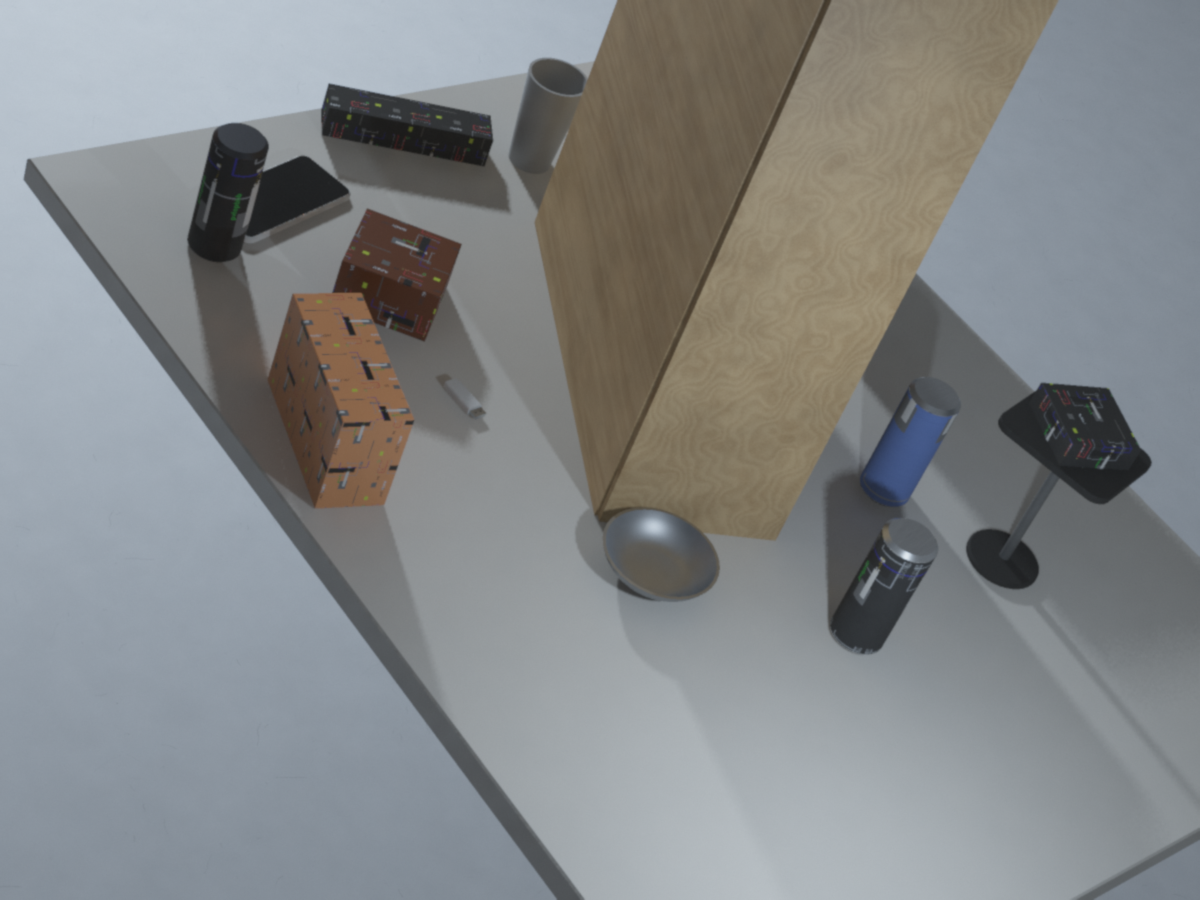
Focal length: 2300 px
camera-to-surface at x=29, y=448 distance: 10.2 ft
camera-to-box near x=406, y=125 distance: 7.9 ft
deeper object, the surface at x=152, y=830 vs the surface at x=613, y=132: The surface at x=152, y=830
3D dist the box near x=406, y=125 to the can near x=910, y=441: 2.1 ft
